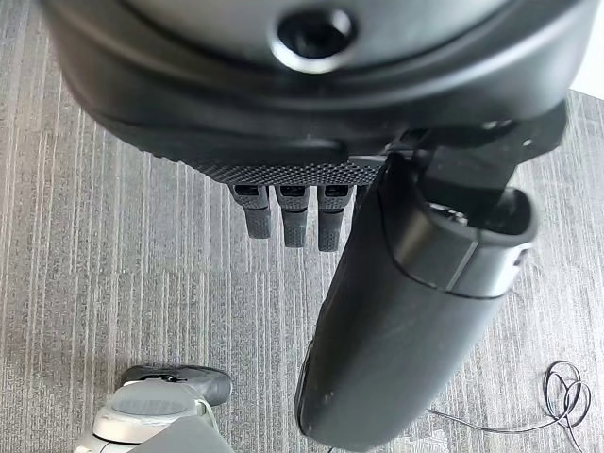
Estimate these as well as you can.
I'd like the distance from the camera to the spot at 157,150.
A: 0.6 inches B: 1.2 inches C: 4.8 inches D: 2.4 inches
D: 2.4 inches
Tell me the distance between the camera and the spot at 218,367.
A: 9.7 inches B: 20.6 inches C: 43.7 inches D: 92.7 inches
B: 20.6 inches
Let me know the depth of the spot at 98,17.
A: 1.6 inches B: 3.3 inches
A: 1.6 inches
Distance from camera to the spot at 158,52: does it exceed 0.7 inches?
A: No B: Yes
B: Yes
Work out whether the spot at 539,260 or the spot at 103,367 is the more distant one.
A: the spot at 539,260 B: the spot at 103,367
A: the spot at 539,260
